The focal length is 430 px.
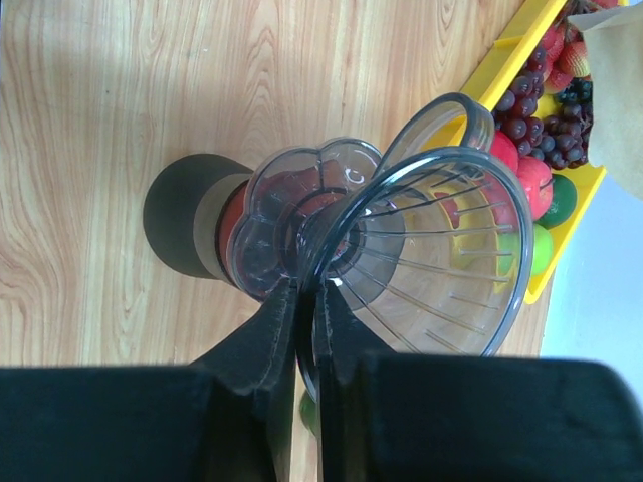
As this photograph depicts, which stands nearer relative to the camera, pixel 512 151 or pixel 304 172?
pixel 304 172

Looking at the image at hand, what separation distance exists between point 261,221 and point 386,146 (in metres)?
0.275

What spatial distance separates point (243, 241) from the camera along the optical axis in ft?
0.572

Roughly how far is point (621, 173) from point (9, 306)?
0.332 metres

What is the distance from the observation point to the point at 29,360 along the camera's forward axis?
26.5 centimetres

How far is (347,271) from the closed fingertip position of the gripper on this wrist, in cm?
3.5

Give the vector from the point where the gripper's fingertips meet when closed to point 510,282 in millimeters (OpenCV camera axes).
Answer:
(88, 0, 28)

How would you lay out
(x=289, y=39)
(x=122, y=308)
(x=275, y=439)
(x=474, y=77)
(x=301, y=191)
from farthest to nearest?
(x=474, y=77)
(x=289, y=39)
(x=122, y=308)
(x=301, y=191)
(x=275, y=439)

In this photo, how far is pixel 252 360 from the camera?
7.9 cm

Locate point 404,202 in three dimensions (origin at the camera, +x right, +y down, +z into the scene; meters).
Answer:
(0.033, -0.015, 0.173)

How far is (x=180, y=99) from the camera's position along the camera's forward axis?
0.972 feet

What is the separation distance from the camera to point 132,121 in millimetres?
280

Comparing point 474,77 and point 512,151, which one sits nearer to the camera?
point 512,151

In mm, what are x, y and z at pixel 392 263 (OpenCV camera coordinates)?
(29, 9, 183)

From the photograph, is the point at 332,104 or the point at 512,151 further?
the point at 512,151

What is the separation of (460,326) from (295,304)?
0.289ft

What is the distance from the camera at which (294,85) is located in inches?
13.77

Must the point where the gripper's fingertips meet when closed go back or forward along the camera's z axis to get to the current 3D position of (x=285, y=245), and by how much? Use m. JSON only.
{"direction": "forward", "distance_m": 0.025}

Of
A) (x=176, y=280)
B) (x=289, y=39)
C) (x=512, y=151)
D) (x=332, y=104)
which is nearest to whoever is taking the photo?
(x=176, y=280)

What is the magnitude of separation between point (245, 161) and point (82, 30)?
0.135 meters

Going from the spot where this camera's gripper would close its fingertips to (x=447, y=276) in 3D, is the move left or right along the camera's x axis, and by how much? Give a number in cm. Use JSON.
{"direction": "right", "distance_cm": 6.5}

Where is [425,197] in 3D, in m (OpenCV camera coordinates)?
(0.041, -0.017, 0.171)

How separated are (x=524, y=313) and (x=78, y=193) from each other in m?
0.600

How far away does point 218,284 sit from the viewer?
1.104 ft

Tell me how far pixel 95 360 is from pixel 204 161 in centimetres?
15.7

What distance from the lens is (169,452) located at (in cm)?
3.1

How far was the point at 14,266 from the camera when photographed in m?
0.252
